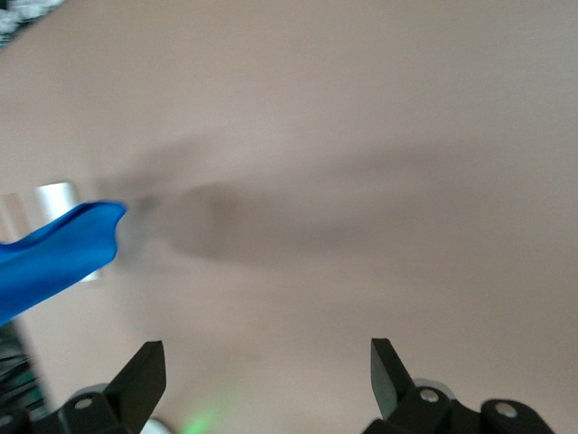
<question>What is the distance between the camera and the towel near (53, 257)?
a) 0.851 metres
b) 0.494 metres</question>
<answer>b</answer>
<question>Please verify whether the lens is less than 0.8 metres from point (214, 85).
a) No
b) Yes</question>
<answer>b</answer>
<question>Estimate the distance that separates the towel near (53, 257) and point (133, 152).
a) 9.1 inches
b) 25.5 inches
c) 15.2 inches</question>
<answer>a</answer>
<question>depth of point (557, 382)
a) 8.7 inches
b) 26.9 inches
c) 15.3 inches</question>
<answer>c</answer>
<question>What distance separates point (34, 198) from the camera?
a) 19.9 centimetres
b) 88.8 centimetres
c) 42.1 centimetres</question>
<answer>b</answer>
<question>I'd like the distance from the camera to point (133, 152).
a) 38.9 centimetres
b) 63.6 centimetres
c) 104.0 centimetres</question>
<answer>b</answer>
